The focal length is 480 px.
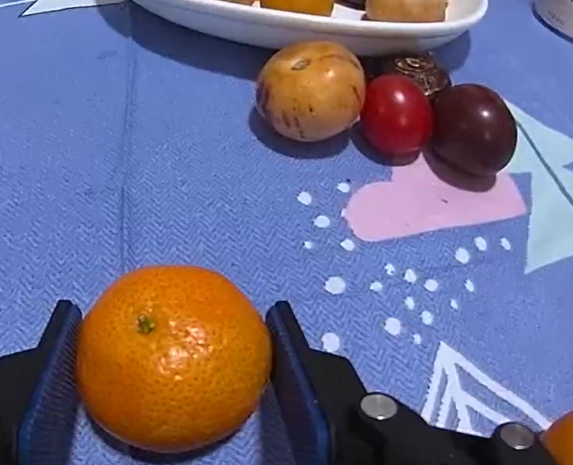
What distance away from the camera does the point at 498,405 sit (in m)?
0.141

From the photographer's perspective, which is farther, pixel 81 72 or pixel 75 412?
pixel 81 72

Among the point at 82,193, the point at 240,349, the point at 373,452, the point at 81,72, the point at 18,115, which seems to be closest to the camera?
the point at 373,452

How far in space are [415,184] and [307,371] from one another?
122 millimetres

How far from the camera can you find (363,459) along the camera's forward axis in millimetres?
75

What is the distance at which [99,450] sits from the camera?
0.113 m

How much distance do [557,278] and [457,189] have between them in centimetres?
5.8

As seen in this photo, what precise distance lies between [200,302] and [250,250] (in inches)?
2.39

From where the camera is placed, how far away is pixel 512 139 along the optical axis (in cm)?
18.6

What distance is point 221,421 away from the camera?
9.9 cm

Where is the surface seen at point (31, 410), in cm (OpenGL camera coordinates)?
(-4.3, -3.3, -7.3)

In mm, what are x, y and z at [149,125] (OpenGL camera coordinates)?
(-57, 45, -194)

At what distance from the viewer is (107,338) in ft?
0.319

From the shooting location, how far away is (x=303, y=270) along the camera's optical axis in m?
0.162

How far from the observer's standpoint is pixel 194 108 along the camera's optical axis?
0.673 feet

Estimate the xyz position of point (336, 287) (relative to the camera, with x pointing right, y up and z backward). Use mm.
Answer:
(17, -18, -159)

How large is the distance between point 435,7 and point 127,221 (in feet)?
0.657

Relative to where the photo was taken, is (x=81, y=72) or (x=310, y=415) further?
(x=81, y=72)

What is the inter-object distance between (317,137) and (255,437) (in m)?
0.113

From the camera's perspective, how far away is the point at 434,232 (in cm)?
18.1

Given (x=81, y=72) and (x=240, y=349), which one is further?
(x=81, y=72)

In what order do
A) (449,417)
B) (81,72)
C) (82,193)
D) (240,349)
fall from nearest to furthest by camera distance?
(240,349) < (449,417) < (82,193) < (81,72)
